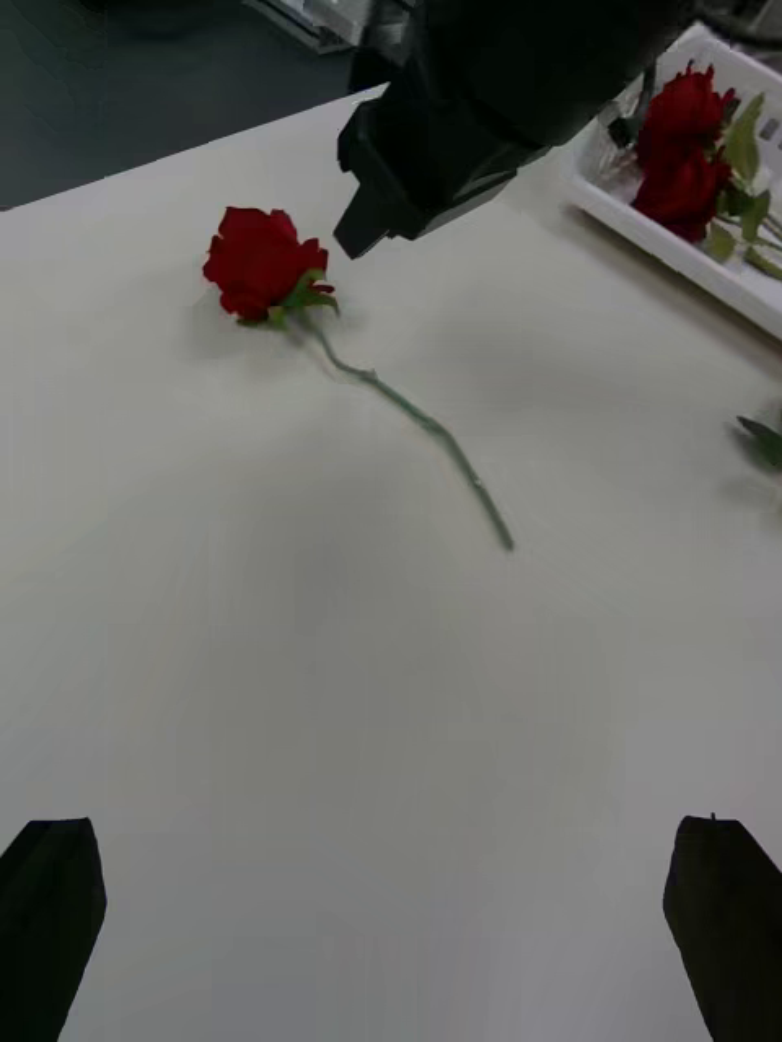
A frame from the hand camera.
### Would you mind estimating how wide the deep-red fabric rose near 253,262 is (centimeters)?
7.1 cm.

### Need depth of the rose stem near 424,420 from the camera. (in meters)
0.463 m.

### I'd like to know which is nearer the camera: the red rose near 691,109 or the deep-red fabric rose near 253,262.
The deep-red fabric rose.

